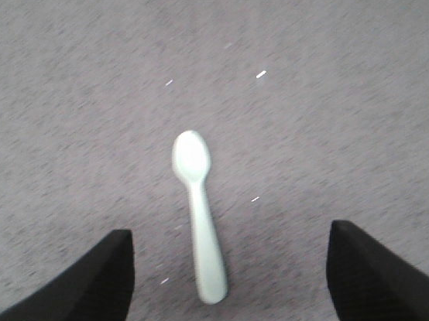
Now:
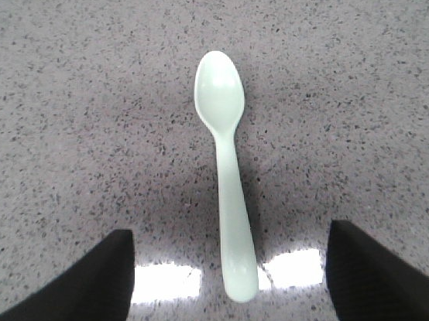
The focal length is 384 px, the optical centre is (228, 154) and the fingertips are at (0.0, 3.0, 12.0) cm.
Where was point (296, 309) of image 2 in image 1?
[256, 307]
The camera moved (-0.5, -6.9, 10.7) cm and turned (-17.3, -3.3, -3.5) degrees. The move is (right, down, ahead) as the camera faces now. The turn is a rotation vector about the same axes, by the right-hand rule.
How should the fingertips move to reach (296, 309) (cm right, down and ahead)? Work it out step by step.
Match in image 1: (256, 307)
Lens distortion: small
Without the rotation = (256, 307) rotated by (17.3, 3.3, 3.5) degrees = (270, 186)
Disparity in y = 186 − 309 = -123 px
Pixels from centre = 186 − 154 = 32 px
Depth = (focal length × move down − pixels from centre × move ahead) ÷ disparity = (384 × (-6.9) − 32 × 10.7) ÷ (-123) = (-2649.6 − 342.4) ÷ (-123) = -2992 ÷ (-123) = 24.3 cm
Right of the camera = (x − centre x) × depth ÷ focal length = (296 − 228) × 24.3 ÷ 384 = 4.3 cm
Down from the camera = (y − centre y) × depth ÷ focal length = (309 − 154) × 24.3 ÷ 384 = 9.8 cm
Offset = (right, down, depth) − fingertips = (4.3, 9.8, 24.3) − (0.0, 3.0, 12.0) = (4.3, 6.8, 12.3) cm
Between the fingers? no
